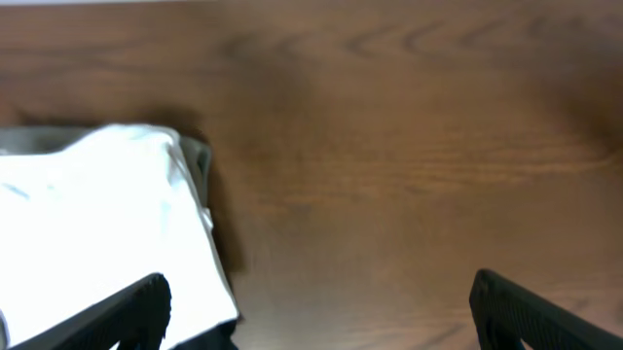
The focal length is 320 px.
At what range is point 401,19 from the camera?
523mm

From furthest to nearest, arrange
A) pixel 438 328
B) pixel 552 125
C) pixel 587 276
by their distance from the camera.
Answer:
pixel 552 125
pixel 587 276
pixel 438 328

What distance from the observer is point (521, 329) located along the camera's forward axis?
7.3 centimetres

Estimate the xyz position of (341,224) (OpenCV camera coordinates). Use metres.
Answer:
(0.037, 0.066, 0.432)

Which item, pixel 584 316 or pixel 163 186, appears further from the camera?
pixel 584 316

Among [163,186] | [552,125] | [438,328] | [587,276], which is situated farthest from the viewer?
[552,125]

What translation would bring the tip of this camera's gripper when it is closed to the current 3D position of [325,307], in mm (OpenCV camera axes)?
(15, 136, 309)

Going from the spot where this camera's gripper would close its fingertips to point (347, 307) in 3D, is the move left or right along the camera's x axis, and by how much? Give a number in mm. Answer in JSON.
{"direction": "right", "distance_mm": 43}

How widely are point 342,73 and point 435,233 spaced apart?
0.901 ft

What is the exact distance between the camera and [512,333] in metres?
0.078

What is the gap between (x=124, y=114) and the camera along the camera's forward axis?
434 millimetres

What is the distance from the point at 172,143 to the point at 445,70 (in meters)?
0.427

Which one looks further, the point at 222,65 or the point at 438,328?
the point at 222,65

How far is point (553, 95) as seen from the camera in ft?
1.711

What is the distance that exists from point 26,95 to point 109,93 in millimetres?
105

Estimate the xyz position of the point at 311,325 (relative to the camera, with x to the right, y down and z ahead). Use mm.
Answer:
(-3, 189, 397)

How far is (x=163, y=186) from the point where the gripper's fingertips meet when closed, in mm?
238

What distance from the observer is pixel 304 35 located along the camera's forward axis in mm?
495

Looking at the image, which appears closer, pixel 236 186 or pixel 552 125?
pixel 236 186

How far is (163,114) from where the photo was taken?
1.444 ft

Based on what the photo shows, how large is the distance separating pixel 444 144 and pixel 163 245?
0.401 m

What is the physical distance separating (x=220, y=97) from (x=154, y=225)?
0.764ft

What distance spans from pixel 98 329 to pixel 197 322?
0.868 ft

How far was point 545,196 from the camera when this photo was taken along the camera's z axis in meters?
0.475

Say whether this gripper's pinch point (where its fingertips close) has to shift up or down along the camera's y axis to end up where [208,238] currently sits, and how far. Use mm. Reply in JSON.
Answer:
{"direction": "down", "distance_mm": 26}

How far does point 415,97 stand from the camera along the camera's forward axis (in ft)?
1.611

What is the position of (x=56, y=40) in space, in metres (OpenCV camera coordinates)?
(-0.370, -0.195, 0.449)
